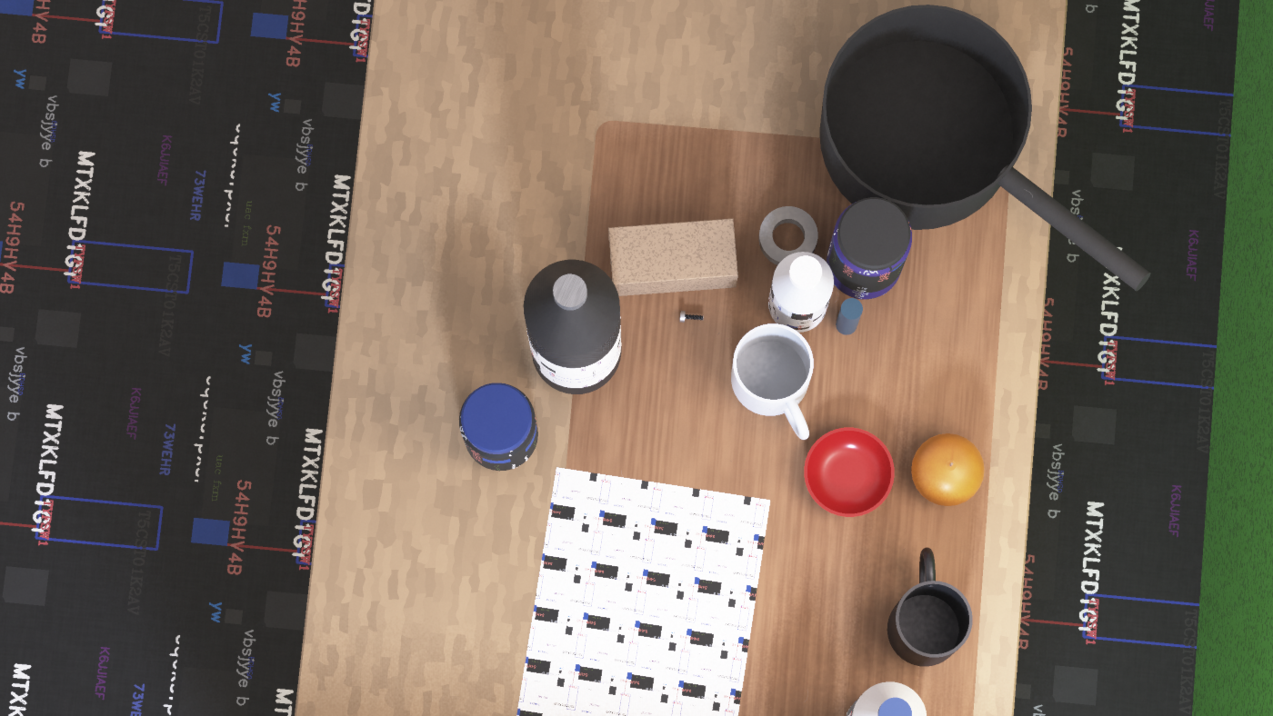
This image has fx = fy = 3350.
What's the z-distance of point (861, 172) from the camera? 10.8 ft
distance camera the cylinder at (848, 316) 10.5 ft
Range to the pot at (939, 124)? 10.9 ft
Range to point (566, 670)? 10.6 ft
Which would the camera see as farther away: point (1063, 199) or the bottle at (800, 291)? point (1063, 199)
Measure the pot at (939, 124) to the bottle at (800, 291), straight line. 0.9 ft
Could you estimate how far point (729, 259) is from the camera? 10.6 ft
